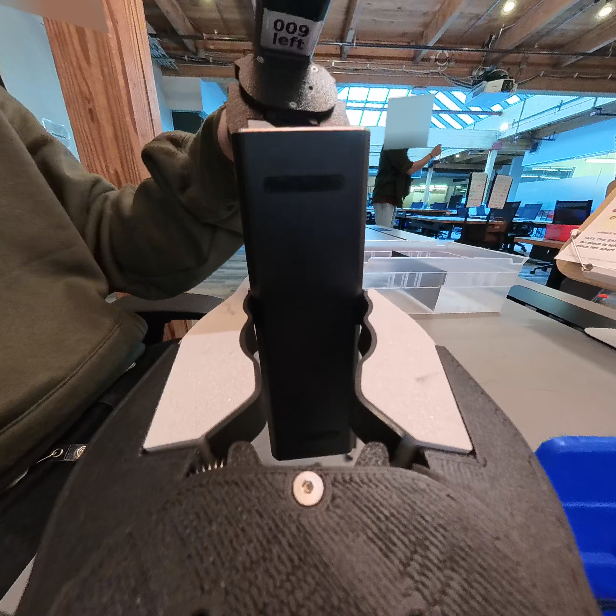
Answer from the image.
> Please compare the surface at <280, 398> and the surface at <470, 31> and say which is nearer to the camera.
That's the surface at <280, 398>.
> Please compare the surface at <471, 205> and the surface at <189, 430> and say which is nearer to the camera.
That's the surface at <189, 430>.
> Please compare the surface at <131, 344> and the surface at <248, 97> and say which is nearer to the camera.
That's the surface at <248, 97>.
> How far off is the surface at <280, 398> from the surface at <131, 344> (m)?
Just about 0.268 m.
